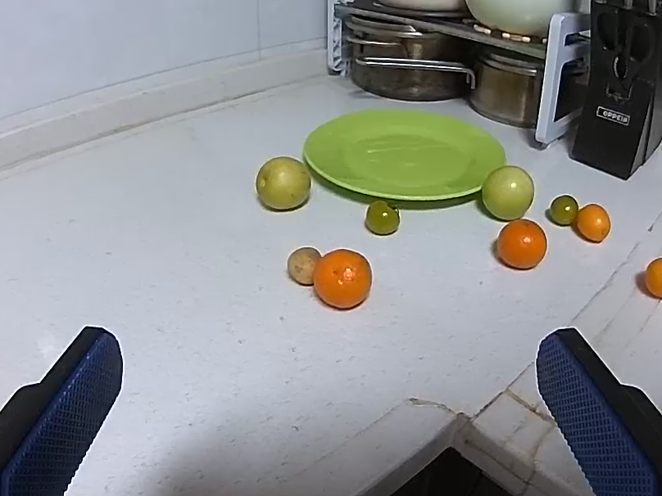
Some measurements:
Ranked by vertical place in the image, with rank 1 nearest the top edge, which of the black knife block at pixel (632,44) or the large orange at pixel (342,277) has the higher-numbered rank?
the large orange
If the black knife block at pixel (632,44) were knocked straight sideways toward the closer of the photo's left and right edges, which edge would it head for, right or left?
right
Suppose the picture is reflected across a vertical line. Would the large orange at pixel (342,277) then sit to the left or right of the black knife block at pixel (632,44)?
right
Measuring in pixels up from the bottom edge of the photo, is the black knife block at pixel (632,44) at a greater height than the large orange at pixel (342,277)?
yes
